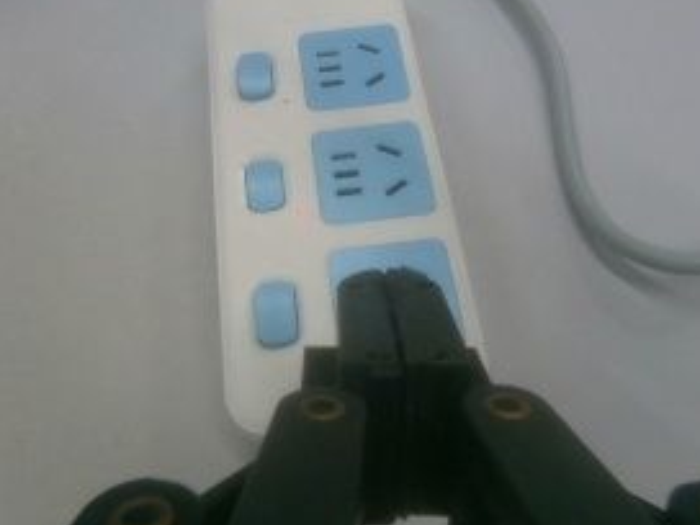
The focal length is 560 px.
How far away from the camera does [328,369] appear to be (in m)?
0.09

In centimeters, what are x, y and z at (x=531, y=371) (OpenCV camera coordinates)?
(5.7, 3.5, 17.7)

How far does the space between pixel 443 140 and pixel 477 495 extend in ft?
0.54

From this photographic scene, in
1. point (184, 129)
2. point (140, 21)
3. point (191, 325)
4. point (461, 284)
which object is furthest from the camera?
point (140, 21)

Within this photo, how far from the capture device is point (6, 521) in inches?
6.16

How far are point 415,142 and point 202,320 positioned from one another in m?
0.09

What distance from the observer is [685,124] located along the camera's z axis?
217 millimetres

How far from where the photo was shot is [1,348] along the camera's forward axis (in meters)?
0.18

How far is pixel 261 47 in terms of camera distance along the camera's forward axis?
0.634 feet

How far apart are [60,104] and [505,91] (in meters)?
0.18

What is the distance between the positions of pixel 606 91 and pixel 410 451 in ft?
0.64

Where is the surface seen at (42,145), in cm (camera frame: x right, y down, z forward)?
(-11.8, -4.5, 21.0)

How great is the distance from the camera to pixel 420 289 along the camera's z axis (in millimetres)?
107

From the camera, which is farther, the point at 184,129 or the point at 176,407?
the point at 184,129

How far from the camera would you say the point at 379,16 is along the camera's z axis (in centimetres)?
19.9

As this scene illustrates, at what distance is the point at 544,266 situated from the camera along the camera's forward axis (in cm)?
19.2

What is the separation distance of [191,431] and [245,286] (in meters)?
0.05

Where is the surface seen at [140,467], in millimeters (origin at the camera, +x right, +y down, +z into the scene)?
(-63, 61, 163)

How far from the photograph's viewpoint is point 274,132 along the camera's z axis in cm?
17.9

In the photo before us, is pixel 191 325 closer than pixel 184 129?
Yes

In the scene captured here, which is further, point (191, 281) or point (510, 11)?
point (510, 11)

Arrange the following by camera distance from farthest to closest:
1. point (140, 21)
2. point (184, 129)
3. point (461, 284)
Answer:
point (140, 21) → point (184, 129) → point (461, 284)

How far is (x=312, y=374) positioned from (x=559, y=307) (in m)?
0.12
